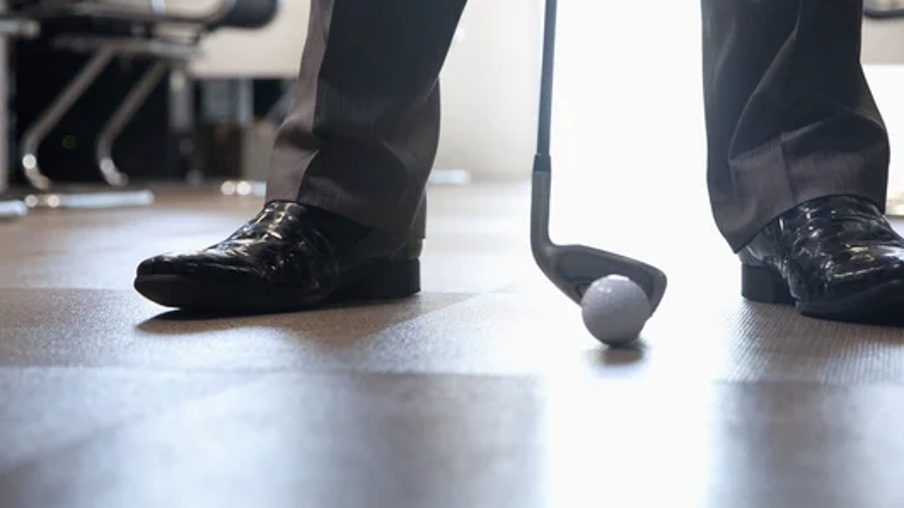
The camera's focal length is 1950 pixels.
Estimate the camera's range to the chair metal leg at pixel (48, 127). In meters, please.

4.293 m

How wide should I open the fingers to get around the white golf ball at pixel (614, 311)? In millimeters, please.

42 mm

